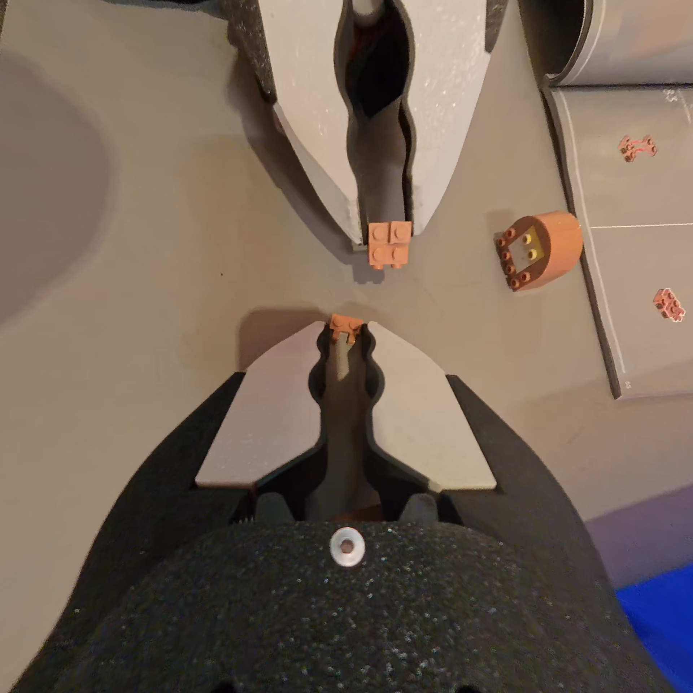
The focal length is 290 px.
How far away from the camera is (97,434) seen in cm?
13.2

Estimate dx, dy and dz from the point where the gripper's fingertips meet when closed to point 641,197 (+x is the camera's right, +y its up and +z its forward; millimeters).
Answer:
(171, 77, 25)

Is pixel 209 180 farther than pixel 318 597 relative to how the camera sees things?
Yes

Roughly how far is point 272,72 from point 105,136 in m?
0.125

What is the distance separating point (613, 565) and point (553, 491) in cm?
13.0

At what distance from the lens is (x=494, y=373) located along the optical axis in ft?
0.488

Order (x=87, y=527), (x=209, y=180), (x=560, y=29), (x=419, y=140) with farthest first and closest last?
(x=560, y=29) > (x=209, y=180) > (x=87, y=527) > (x=419, y=140)

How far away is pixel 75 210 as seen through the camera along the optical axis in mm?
149

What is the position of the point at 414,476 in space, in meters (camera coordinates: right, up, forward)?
(0.015, -0.029, 0.065)

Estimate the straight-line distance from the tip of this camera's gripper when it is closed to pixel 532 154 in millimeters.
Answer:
156

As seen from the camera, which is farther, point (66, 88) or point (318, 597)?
point (66, 88)

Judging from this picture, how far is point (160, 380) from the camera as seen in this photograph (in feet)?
0.452

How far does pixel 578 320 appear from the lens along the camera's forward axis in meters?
0.157

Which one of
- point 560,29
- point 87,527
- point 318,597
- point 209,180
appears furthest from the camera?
point 560,29

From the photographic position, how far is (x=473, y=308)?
0.506ft

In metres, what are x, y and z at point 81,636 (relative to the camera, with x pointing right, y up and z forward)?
(-0.039, -0.042, 0.043)

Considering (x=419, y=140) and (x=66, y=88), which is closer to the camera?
(x=419, y=140)

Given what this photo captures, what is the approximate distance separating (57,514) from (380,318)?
16.8cm

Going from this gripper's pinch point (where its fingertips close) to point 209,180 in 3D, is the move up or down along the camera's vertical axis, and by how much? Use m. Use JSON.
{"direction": "up", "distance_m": 0.080}

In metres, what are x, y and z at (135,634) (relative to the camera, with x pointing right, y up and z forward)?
(-0.029, -0.040, 0.040)

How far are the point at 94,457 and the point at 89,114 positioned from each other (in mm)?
181

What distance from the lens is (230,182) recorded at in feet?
0.517

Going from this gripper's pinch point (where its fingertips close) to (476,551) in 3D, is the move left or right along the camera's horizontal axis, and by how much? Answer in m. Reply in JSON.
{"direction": "right", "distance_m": 0.022}

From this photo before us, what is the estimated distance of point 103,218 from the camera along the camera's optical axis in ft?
0.490

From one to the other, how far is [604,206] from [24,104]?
325mm

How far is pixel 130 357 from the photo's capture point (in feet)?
0.454

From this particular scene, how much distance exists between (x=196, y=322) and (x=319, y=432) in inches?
4.02
